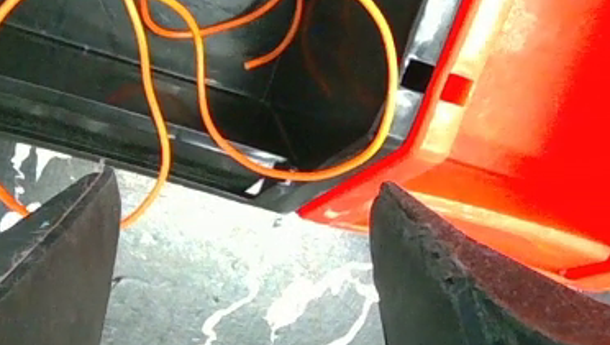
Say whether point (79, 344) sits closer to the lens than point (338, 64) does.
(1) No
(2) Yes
2
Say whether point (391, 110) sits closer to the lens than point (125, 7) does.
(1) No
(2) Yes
2
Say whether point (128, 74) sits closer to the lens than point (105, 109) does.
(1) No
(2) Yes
1
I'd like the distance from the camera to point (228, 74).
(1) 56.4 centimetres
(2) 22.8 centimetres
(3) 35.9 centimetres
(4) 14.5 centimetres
2
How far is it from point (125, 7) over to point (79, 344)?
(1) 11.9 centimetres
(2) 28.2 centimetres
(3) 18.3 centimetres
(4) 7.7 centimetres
1
